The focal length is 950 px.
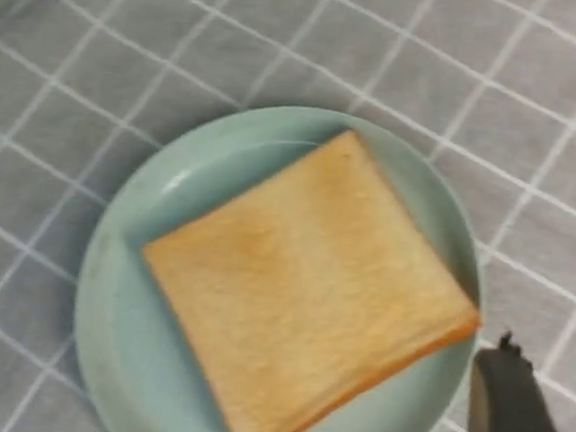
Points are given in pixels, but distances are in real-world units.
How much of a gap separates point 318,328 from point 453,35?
175 mm

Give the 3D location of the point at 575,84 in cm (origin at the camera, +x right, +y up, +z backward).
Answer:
(14.3, 6.5, -47.6)

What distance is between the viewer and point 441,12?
494 mm

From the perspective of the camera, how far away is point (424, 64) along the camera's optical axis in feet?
1.600

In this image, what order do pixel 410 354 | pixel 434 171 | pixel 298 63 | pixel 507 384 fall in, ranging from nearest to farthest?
1. pixel 507 384
2. pixel 410 354
3. pixel 434 171
4. pixel 298 63

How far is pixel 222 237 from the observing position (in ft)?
1.413

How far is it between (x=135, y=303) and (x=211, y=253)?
5.3 cm

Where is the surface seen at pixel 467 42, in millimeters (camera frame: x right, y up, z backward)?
(92, 89, -489)

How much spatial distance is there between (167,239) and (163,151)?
0.181ft

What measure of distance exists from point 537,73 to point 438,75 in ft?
0.160

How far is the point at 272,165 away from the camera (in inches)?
18.67

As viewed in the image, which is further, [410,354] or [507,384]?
[410,354]

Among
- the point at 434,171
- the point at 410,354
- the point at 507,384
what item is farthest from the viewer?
the point at 434,171

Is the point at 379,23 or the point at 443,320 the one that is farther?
the point at 379,23

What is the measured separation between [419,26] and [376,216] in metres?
0.123

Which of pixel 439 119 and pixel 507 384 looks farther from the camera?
pixel 439 119

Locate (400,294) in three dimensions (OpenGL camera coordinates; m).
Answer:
(0.048, -0.034, -0.411)

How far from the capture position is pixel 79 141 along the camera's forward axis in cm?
49.5

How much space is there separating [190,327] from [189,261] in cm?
2.9

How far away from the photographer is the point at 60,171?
490mm

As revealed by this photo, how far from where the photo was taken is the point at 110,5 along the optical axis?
0.517 metres

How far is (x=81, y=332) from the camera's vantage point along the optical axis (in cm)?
44.3

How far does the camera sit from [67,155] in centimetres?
49.2
